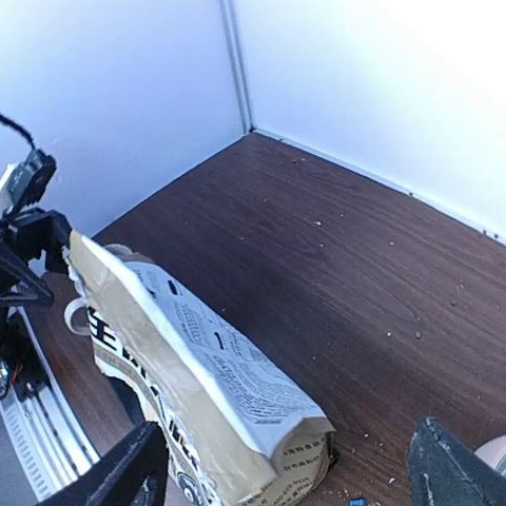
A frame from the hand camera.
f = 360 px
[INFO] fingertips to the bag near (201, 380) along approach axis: 3.0 in
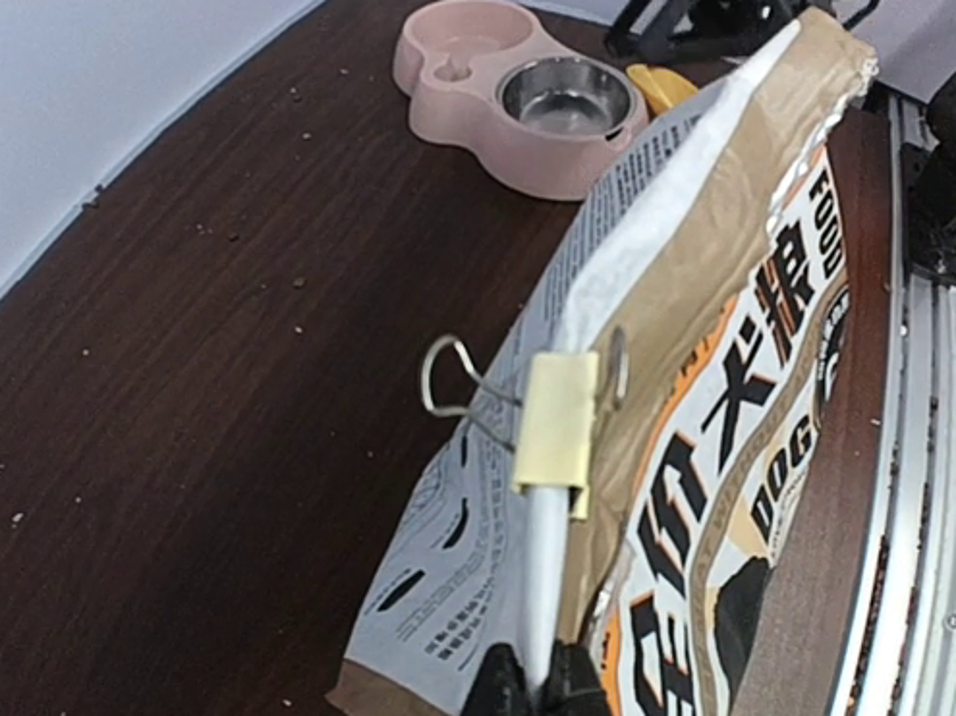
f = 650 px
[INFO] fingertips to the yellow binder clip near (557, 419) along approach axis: 0.9 in
